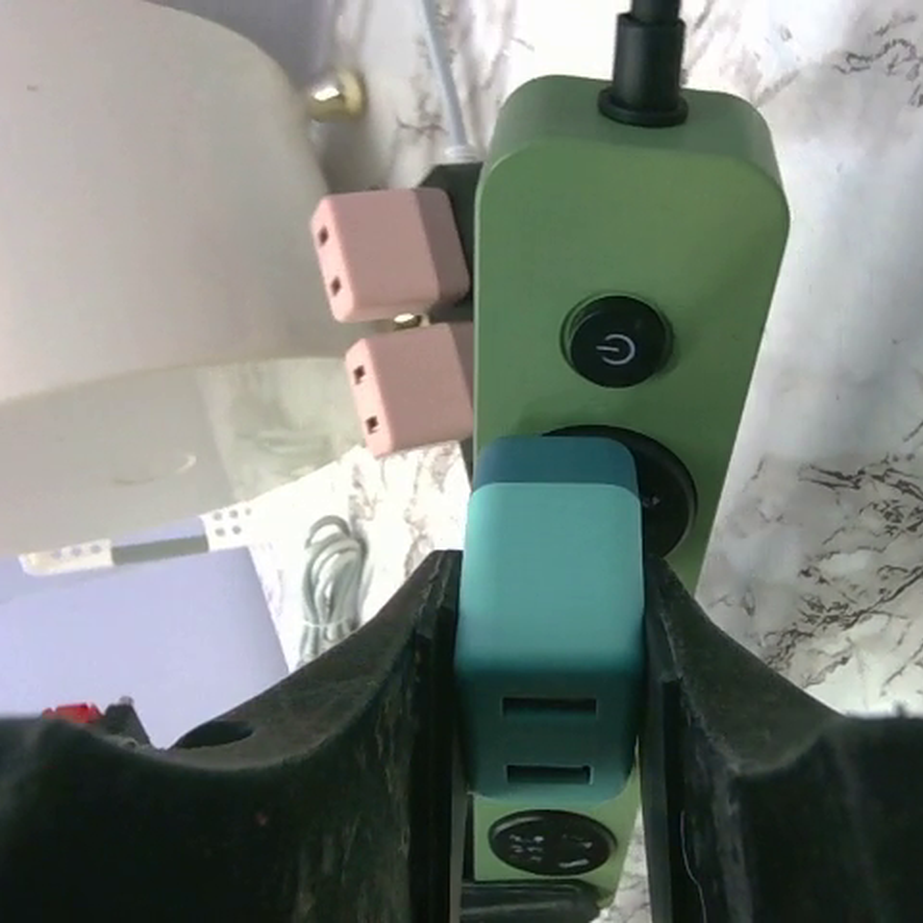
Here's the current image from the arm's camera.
Any idea how wide the pink block near <385, 231> is in mm? Leave out the unit.
48

What depth would a depth sensor at the camera report for the pink block near <385, 231> in mm? Leave out the unit.
287

